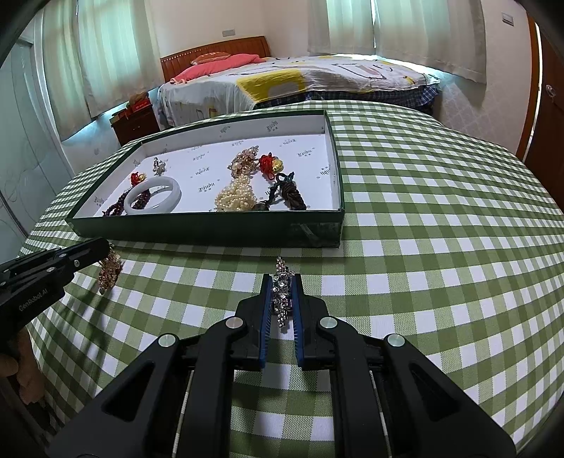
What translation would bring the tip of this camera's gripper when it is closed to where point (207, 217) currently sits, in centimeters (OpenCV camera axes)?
(-5.0, -4.3, 0.7)

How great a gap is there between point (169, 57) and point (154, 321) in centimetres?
267.0

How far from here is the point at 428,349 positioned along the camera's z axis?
8.8cm

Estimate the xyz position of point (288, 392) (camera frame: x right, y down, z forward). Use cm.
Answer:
(0.3, 8.4, 8.7)

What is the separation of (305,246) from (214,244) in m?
0.069

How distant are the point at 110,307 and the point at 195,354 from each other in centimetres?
13.2

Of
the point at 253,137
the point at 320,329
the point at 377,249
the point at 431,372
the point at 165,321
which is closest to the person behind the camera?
the point at 431,372

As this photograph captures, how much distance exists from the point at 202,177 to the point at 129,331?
0.606 ft

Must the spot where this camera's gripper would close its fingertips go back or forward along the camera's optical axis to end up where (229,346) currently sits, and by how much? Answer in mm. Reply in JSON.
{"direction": "back", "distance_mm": 65}

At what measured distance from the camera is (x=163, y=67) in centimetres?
160.4

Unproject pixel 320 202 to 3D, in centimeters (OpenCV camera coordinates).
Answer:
(3.2, -2.1, 18.1)

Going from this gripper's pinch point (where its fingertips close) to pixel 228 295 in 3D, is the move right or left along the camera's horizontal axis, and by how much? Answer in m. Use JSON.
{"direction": "left", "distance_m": 0.036}

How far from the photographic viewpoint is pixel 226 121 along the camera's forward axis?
0.290m

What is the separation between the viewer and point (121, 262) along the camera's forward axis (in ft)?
0.531

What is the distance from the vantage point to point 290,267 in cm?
14.2

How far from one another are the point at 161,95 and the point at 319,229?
2307mm

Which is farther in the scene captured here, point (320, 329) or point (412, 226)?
point (412, 226)

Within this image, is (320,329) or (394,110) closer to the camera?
(320,329)

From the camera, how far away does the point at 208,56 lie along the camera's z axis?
1598 mm

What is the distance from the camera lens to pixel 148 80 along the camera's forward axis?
5.151ft

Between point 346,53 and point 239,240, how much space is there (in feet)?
6.479

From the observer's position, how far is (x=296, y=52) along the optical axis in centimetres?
183.7

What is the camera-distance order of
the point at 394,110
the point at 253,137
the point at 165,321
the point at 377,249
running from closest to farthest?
the point at 165,321
the point at 377,249
the point at 253,137
the point at 394,110

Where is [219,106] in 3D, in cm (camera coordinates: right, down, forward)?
(-20.5, -39.5, 61.3)

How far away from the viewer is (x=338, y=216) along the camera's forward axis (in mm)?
124

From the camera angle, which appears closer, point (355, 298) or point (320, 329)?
point (320, 329)

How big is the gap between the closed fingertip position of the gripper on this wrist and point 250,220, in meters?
0.046
